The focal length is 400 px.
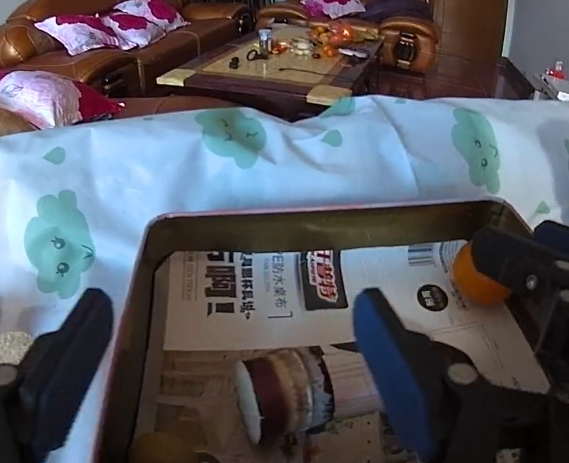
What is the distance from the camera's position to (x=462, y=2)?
340.7 cm

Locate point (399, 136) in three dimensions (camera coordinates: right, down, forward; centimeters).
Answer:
(7.7, -6.1, 25.0)

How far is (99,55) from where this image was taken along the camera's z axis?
5.820 feet

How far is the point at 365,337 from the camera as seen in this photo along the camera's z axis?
0.352 feet

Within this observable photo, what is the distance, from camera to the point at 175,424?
151 mm

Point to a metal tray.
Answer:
[139,299]

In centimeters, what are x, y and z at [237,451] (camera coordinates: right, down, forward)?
(-1.6, 9.0, 14.5)

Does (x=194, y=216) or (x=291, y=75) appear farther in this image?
(x=291, y=75)

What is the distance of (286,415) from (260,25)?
3.498m

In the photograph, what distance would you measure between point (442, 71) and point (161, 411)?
385.6 cm

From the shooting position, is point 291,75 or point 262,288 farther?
point 291,75

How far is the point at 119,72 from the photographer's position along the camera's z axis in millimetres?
1848

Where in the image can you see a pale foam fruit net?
(6, 348)

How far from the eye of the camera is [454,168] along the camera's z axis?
25.1cm

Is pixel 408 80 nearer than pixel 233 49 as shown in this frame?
No

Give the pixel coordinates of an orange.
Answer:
(471, 277)

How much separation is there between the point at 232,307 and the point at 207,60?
1.726 metres

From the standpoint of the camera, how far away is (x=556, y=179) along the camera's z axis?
26.6 cm

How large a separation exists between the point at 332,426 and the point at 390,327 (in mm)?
84

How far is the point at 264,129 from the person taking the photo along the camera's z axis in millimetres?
240
